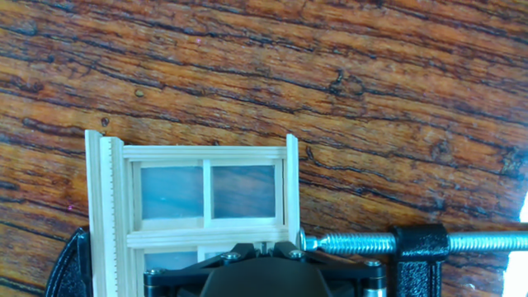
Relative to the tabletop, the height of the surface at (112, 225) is 2 cm.
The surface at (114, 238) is 2 cm above the tabletop.
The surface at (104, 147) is 2 cm above the tabletop.
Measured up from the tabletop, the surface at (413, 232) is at 2 cm.
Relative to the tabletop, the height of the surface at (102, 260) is 2 cm.
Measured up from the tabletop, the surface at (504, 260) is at 0 cm.
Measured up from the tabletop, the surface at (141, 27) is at 0 cm.
